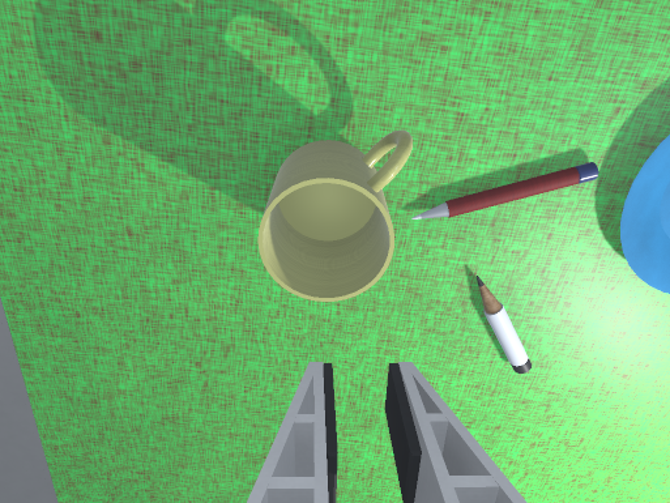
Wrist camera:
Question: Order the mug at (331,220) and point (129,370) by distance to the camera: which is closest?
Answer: mug at (331,220)

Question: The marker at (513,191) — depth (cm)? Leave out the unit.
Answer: 36.2

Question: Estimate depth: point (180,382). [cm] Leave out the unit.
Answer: 46.5

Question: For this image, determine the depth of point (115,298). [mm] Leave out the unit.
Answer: 419

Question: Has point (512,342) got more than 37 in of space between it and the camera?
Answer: No.

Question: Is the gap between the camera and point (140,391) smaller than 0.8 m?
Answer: Yes.

